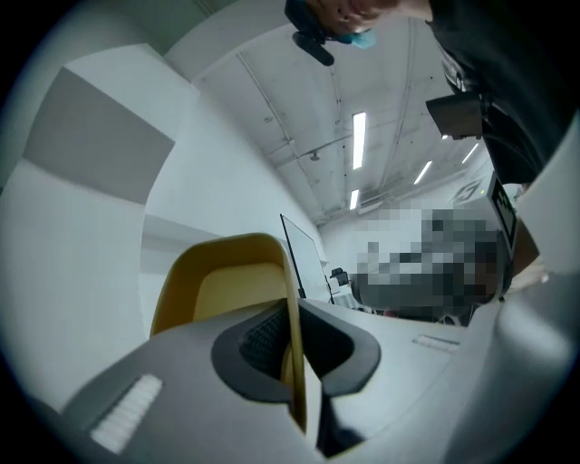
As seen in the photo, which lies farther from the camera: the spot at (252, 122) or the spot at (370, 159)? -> the spot at (370, 159)
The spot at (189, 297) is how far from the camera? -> 132mm
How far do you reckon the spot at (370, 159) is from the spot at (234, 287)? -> 2848mm
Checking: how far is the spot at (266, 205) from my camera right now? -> 1193mm
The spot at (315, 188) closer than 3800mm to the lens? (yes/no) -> yes
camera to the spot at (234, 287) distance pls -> 140mm
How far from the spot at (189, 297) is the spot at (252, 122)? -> 1968mm
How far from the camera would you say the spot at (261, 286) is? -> 138mm
